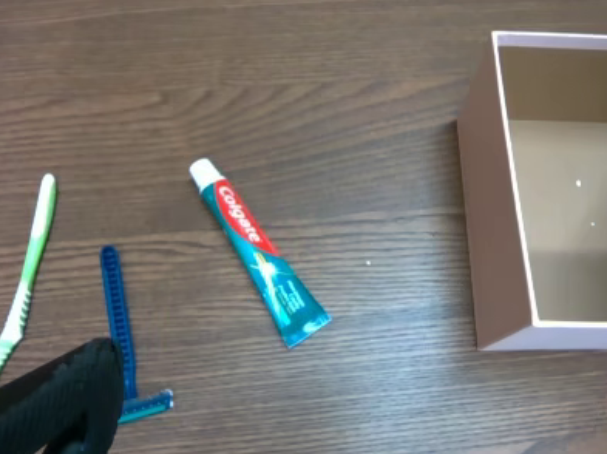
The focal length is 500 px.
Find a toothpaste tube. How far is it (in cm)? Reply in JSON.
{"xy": [300, 317], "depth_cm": 32.4}
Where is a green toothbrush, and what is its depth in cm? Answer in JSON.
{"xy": [11, 334], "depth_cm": 31.4}
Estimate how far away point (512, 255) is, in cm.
27.4
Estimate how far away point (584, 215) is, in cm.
38.1
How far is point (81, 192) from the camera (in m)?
0.36
